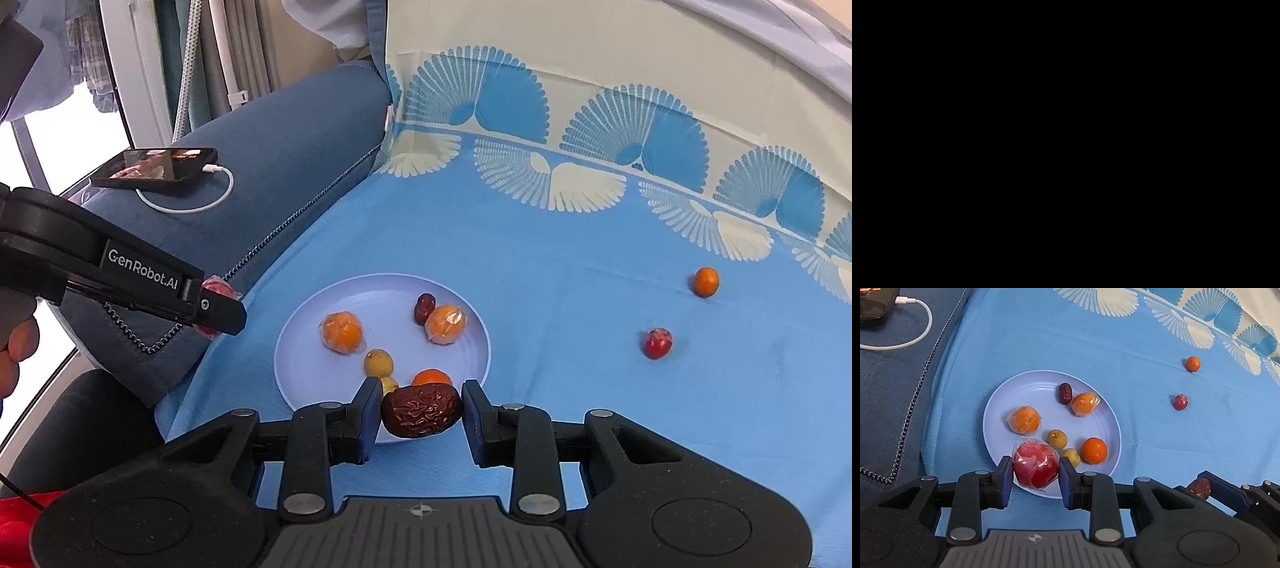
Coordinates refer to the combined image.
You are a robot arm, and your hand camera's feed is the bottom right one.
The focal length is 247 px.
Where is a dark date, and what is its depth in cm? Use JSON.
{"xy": [1064, 393], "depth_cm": 37.0}
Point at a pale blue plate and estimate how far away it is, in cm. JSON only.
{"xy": [1010, 393], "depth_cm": 35.5}
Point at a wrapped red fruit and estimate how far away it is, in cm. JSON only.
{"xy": [1035, 467], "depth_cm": 13.6}
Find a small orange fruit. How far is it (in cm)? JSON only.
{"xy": [1193, 364], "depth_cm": 48.4}
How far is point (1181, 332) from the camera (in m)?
0.584
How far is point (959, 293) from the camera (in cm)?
40.8
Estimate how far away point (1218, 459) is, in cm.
38.3
